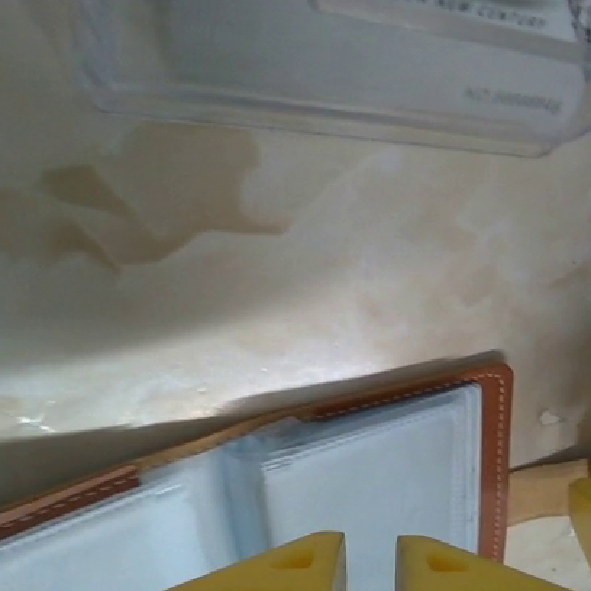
Verify: TCP axis passes within 8.4 mm of the grey-blue pockets at pixel [364, 480]. Answer yes or no.
no

How far is the grey-blue pockets at pixel [364, 480] beyond where the jaws currently end, along the gripper axis?
44 mm or so.

Measure the sideways offset of the credit cards at pixel [449, 65] from the jaws.
Close to 17 mm right.

how far in front of the tool tip is the credit cards at pixel [449, 65], along the approach
Roughly 70 mm.

